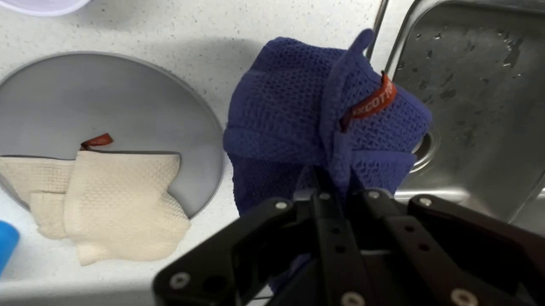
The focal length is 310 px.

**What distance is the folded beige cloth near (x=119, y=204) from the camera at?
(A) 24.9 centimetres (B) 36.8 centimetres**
(B)

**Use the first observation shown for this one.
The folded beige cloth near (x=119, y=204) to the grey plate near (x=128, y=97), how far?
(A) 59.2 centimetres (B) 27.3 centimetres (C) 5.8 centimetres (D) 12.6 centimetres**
(D)

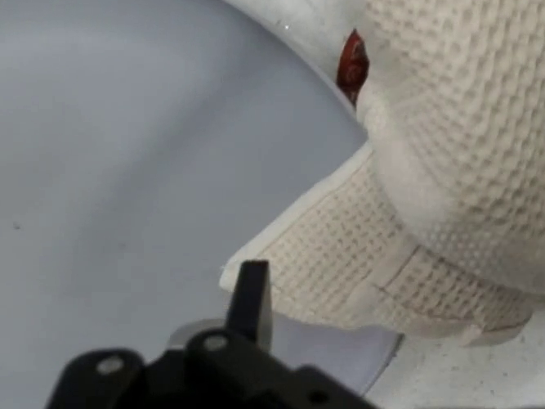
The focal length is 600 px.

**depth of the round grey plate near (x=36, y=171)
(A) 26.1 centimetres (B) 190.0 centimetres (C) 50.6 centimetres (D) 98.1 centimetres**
(A)

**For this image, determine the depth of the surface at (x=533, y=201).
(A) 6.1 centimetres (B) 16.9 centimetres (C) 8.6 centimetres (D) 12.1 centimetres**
(B)

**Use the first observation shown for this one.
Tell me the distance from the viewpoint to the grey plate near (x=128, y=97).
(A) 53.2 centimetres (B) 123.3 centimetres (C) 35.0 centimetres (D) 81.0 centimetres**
(C)

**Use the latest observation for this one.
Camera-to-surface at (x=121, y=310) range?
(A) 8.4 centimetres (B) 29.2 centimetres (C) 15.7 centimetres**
(B)

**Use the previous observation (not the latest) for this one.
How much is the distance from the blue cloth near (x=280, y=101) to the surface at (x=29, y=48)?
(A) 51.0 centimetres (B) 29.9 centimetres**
(B)

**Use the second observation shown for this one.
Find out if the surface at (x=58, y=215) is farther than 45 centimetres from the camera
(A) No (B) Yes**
(A)

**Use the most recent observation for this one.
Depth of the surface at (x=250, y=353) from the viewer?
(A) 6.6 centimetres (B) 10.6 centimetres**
(B)

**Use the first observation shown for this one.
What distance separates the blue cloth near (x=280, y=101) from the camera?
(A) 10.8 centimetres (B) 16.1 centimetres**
(B)

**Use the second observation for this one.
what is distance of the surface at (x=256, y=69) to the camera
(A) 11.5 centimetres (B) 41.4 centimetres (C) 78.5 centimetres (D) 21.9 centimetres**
(D)

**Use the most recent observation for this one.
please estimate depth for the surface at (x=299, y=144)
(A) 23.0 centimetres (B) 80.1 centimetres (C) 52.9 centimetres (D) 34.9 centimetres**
(A)

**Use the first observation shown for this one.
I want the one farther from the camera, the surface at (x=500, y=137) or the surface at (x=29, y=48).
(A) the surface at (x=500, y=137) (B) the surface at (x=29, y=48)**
(A)

